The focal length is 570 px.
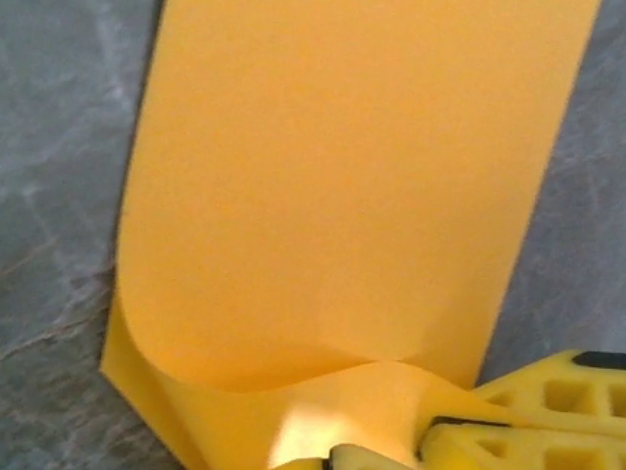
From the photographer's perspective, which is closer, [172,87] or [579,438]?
[172,87]

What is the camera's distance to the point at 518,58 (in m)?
0.13

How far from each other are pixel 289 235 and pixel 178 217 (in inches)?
0.79

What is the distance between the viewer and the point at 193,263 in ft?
0.27

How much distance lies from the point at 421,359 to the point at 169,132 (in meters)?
0.07

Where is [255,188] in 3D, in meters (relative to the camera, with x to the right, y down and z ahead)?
(-0.009, -0.007, 0.086)

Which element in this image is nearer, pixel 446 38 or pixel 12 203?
pixel 12 203

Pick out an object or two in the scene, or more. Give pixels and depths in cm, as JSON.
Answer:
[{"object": "sheet", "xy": [352, 165], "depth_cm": 9.9}]

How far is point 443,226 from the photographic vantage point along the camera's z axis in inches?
4.70

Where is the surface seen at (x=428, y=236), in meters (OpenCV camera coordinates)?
(0.024, 0.000, 0.117)

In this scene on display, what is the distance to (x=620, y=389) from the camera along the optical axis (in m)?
0.12

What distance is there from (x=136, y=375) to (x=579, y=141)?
0.14 metres

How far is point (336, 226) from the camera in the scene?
99 millimetres

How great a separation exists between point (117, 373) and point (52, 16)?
1.73 inches

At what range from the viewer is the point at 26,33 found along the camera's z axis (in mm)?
63

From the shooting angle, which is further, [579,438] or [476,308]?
[476,308]

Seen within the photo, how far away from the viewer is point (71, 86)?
0.07m

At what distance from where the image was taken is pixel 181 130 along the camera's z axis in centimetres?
7.7
